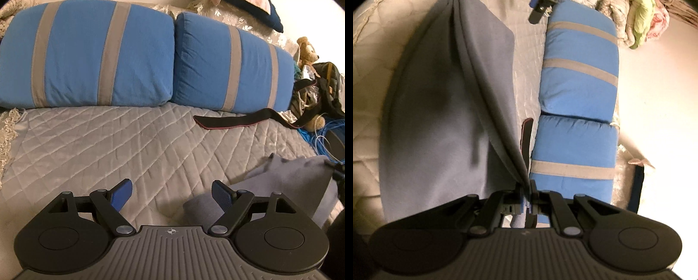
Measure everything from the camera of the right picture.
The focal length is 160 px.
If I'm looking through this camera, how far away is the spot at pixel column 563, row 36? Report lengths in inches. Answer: It's 20.7 inches away.
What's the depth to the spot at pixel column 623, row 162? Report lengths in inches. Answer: I'd estimate 24.2 inches.
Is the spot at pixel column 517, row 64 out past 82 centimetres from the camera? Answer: No.
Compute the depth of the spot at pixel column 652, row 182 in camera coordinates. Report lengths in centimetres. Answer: Roughly 51.6 centimetres from the viewpoint.
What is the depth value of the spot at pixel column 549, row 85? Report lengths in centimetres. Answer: The depth is 55.0 centimetres.
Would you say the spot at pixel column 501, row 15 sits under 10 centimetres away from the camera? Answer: No.
